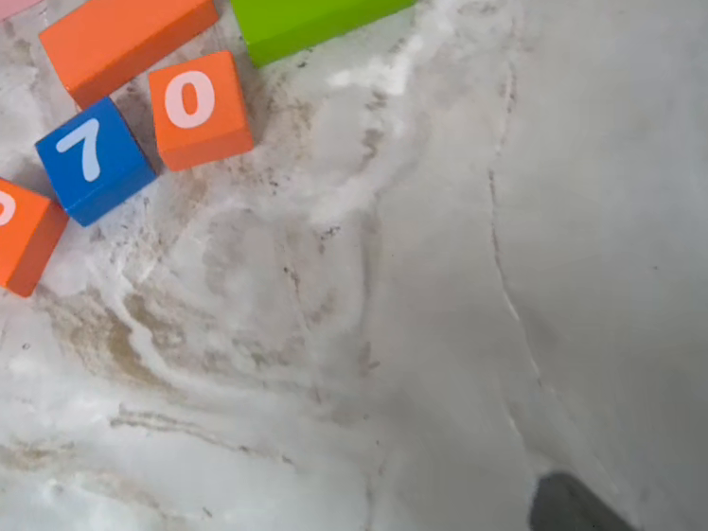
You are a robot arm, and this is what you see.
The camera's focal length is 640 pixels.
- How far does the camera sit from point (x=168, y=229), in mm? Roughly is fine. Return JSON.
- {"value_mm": 199}
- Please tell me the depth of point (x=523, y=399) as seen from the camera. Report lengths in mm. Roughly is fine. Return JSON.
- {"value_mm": 184}
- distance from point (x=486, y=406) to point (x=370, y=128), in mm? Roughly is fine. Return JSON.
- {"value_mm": 82}
